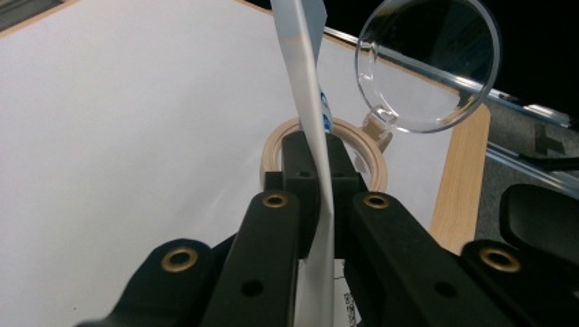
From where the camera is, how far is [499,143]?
4.192ft

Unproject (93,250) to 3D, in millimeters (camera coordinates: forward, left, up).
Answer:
(226, 150, -66)

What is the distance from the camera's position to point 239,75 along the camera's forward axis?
1.161 ft

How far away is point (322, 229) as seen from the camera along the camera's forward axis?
0.088m

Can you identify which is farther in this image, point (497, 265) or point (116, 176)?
point (116, 176)

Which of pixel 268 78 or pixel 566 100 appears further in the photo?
pixel 566 100

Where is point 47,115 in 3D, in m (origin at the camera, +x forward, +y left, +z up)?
(0.287, 0.237, 0.048)

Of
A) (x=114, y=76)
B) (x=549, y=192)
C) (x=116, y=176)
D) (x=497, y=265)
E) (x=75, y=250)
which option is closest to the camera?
(x=497, y=265)

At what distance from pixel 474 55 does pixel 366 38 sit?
0.059 m

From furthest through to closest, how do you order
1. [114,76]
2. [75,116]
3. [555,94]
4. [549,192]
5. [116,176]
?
[555,94], [549,192], [114,76], [75,116], [116,176]

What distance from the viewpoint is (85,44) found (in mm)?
349

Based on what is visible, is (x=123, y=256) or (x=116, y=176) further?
(x=116, y=176)

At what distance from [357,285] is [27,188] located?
0.289 meters

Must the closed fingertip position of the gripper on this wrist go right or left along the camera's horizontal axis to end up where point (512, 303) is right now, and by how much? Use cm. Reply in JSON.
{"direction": "right", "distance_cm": 2.9}

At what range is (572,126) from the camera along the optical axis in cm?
133.7

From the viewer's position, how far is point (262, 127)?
0.315 m

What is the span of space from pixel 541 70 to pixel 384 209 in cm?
143.0

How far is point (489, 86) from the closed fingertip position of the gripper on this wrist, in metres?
0.106

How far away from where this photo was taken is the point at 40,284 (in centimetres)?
20.9

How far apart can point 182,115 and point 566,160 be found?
4.888 ft

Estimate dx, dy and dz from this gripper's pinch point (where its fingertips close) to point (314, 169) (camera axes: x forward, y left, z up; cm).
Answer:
(-1.9, 0.2, 0.0)

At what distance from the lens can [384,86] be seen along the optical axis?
7.53 inches

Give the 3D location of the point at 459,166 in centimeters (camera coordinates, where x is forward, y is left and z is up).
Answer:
(34.0, -19.6, -0.3)

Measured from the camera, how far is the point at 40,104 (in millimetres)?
294

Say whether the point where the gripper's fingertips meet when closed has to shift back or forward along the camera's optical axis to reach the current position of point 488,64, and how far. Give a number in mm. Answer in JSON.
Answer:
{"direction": "forward", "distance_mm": 35}

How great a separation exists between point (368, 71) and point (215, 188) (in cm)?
16.3

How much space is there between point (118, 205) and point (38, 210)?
59mm
